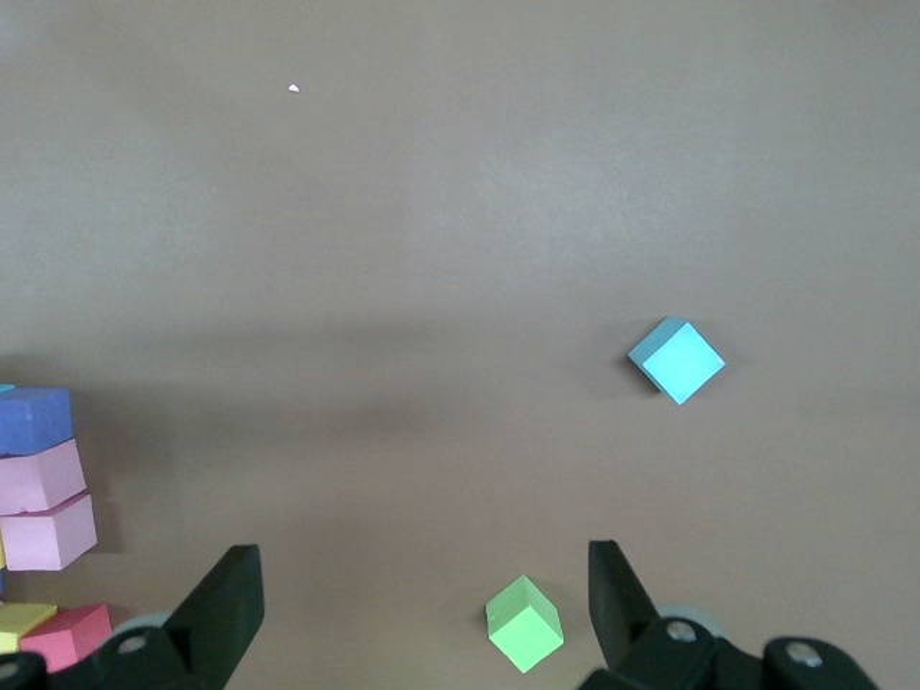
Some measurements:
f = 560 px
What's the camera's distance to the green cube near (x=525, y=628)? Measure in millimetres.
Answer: 599
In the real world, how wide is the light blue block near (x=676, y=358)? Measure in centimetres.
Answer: 7.0
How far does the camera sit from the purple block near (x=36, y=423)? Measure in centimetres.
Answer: 58.9
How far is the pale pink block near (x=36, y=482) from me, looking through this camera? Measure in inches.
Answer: 23.1
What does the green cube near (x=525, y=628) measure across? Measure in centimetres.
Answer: 8.1
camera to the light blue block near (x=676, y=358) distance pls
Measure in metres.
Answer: 0.545
